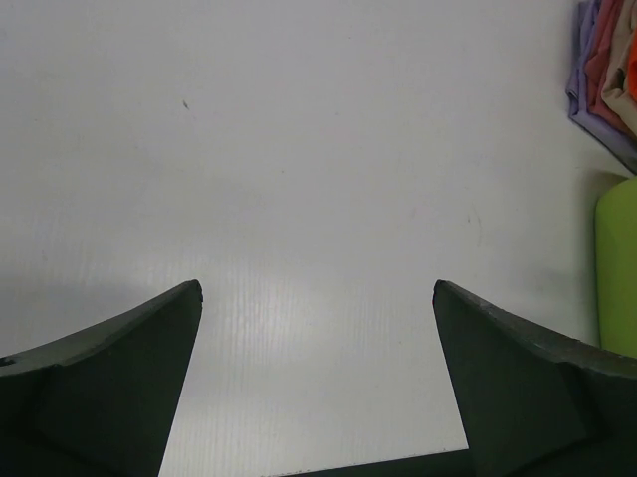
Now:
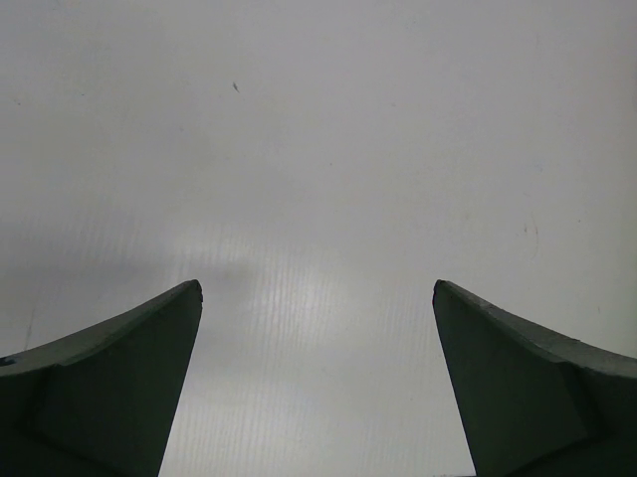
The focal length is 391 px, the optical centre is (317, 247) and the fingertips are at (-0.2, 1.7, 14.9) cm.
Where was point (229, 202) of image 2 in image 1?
[185, 215]
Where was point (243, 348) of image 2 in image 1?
[211, 350]
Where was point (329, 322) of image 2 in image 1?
[293, 320]
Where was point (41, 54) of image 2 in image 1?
out of view
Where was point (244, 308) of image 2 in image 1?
[209, 312]
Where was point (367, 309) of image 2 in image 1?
[329, 305]
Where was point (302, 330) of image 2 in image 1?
[267, 329]
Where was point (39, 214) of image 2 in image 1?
out of view
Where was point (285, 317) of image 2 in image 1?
[250, 318]
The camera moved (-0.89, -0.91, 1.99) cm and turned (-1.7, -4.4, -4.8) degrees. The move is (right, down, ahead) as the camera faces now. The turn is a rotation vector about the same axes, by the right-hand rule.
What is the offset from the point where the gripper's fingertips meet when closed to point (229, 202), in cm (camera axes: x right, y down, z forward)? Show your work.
In image 1: (185, 215)
Lens distortion: small
With the camera's turn undone = (185, 215) rotated by (1.7, 4.4, 4.8) degrees = (221, 195)
Parallax in x = 221 - 229 = -8 px, too small to triangulate
Depth: about 26.8 cm
Right of the camera = (x - centre x) * depth / focal length = (229 - 317) * 26.8 / 391 = -6.0 cm
Down from the camera = (y - centre y) * depth / focal length = (202 - 247) * 26.8 / 391 = -3.1 cm
From the fingertips = (right, down, depth) - fingertips = (-6.0, -3.1, 26.8) - (-0.2, 1.7, 14.9) = (-5.8, -4.8, 11.9) cm
Between the fingers? no
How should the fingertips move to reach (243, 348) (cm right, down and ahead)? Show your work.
In image 1: (211, 350)
Lens distortion: small
With the camera's turn undone = (211, 350) rotated by (1.7, 4.4, 4.8) degrees = (236, 328)
Parallax in y = 328 - 348 = -20 px
Pixels from centre = 328 - 247 = 81 px
Depth = (focal length * move down - pixels from centre * move ahead) / parallax = (391 * (-0.91) - 81 * 1.99) / (-20) = (-355.81 - 161.19) / (-20) = -517 / (-20) = 25.9 cm
Right of the camera = (x - centre x) * depth / focal length = (243 - 317) * 25.9 / 391 = -4.9 cm
Down from the camera = (y - centre y) * depth / focal length = (348 - 247) * 25.9 / 391 = 6.7 cm
From the fingertips = (right, down, depth) - fingertips = (-4.9, 6.7, 25.9) - (-0.2, 1.7, 14.9) = (-4.7, 5.0, 11.0) cm
Between the fingers? no
